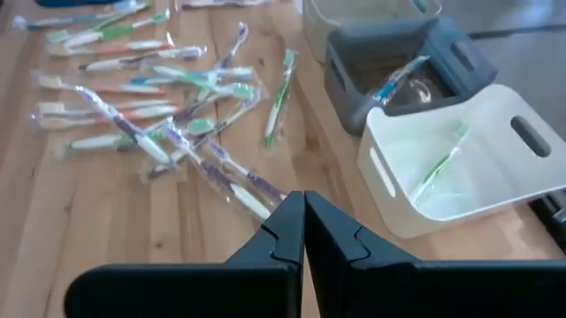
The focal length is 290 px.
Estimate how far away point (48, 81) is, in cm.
42.7
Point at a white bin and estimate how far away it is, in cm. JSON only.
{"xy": [496, 175], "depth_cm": 36.3}
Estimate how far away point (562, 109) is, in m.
1.562
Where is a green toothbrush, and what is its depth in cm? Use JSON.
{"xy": [289, 54], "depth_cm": 47.3}
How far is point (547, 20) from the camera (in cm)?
203.4
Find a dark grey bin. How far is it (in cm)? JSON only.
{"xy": [370, 49], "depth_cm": 42.8}
